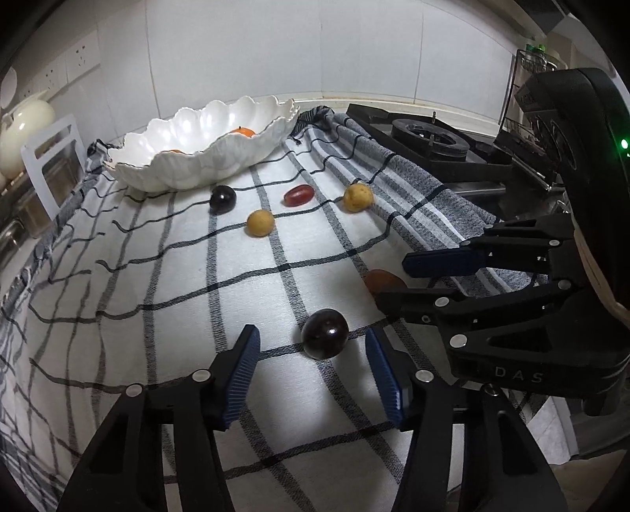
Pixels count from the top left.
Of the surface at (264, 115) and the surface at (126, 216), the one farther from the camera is the surface at (264, 115).
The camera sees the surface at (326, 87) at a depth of 16.2 inches.
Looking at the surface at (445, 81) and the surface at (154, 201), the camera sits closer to the surface at (154, 201).
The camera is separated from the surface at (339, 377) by 4.9 inches.
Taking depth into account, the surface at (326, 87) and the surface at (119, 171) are 17.0 inches apart.
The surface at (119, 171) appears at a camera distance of 7.2 inches.
